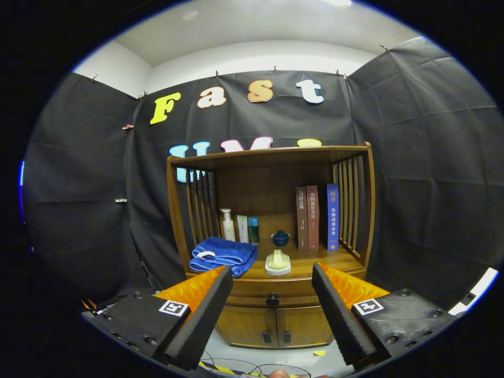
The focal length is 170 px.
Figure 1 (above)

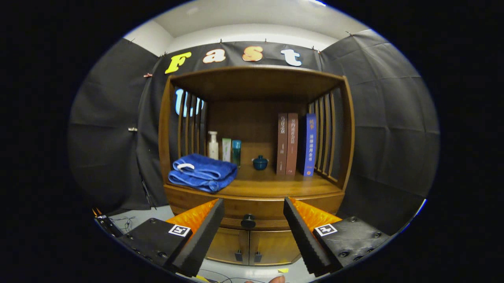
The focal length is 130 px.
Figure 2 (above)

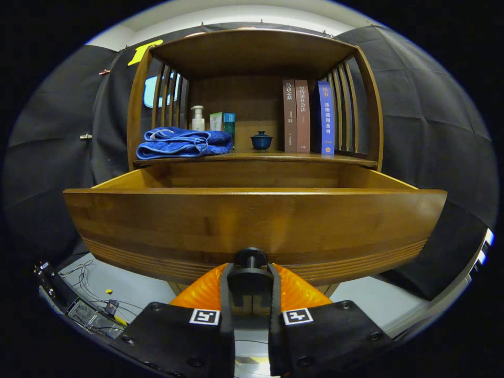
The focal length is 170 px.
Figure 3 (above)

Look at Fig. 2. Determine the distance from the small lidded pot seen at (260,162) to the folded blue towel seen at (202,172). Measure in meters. It's about 0.247 metres.
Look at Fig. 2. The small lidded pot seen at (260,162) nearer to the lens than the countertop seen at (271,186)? No
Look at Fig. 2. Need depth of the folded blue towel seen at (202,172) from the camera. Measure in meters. The folded blue towel seen at (202,172) sits about 0.337 metres away.
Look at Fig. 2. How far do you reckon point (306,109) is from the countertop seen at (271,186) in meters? Roughly 0.486 metres in a straight line.
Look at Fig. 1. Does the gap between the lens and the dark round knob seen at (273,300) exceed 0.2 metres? Yes
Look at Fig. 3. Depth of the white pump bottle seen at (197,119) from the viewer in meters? The depth is 0.496 metres.
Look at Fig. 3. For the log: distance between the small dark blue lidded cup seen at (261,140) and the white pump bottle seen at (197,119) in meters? Roughly 0.222 metres.
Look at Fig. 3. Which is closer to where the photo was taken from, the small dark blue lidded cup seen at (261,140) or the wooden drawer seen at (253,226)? The wooden drawer sits closer.
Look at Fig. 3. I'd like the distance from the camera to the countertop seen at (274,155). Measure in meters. The camera is 0.301 metres from the countertop seen at (274,155).
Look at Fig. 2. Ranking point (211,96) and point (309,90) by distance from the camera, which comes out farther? Point (211,96) lies farther out.
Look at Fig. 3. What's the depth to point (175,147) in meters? Its depth is about 0.295 metres.
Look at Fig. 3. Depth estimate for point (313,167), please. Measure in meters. 0.405 metres from the camera.
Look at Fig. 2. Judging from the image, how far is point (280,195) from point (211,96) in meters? About 0.516 metres, straight-line.
